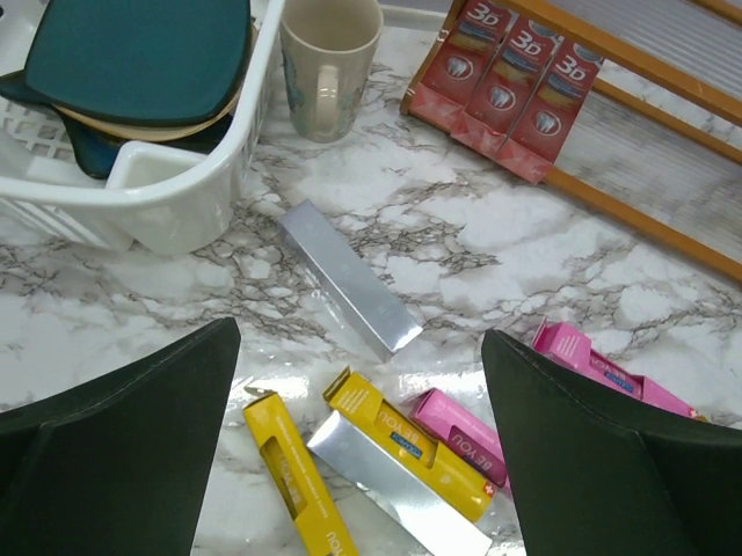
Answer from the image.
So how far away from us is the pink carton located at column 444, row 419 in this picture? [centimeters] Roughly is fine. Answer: Approx. 39cm.
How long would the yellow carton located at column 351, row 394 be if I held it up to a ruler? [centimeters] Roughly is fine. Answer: Approx. 17cm.
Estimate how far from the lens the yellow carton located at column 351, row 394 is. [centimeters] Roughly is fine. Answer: Approx. 39cm.
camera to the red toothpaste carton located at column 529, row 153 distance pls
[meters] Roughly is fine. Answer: Approx. 0.48m.
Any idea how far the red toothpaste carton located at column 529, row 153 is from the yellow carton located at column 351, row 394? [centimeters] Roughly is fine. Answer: Approx. 31cm.
